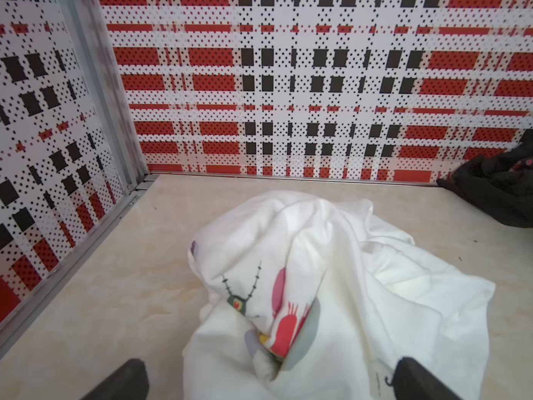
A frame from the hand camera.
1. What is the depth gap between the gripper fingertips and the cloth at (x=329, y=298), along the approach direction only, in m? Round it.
0.05 m
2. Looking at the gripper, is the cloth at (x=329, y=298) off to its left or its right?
right
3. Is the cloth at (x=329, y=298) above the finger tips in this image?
yes
